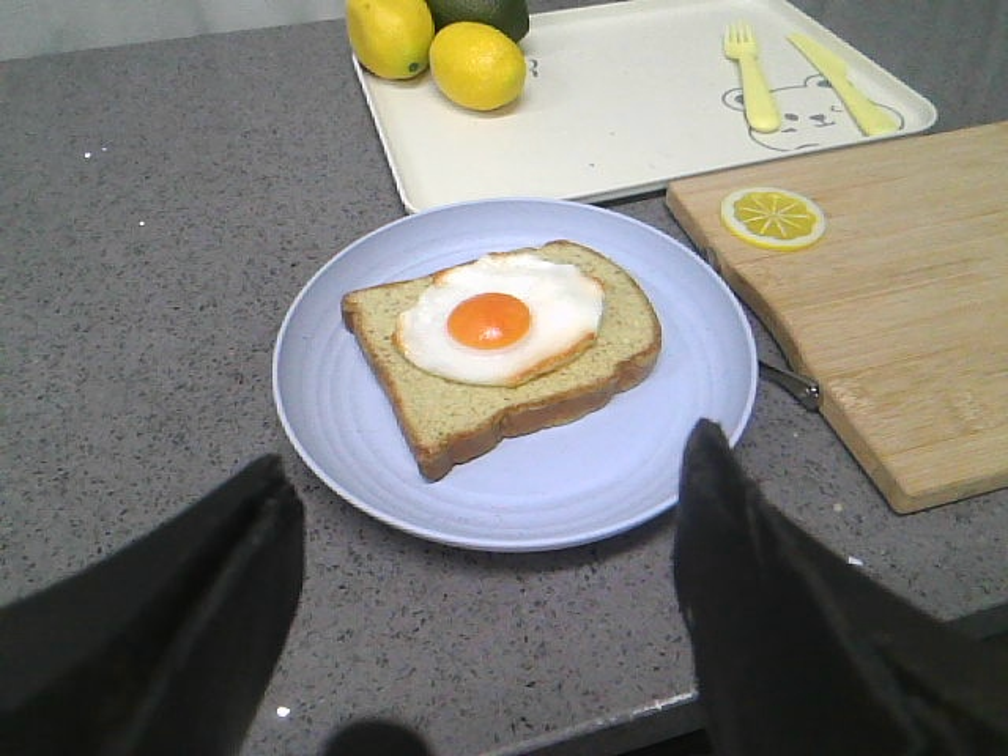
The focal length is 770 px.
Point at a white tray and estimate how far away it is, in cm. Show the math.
Pixel: (624, 109)
Opposite edges: (385, 147), (852, 47)
Size in pixels = sqrt((852 - 385)**2 + (147 - 47)**2) = 478 px
Physical size ~ 37.8 cm
Depth = focal length * physical size / size in pixels = 770 * 37.8 / 478 = 60.9 cm
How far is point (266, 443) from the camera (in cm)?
36.4
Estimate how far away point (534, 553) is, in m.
0.321
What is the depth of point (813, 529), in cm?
32.5
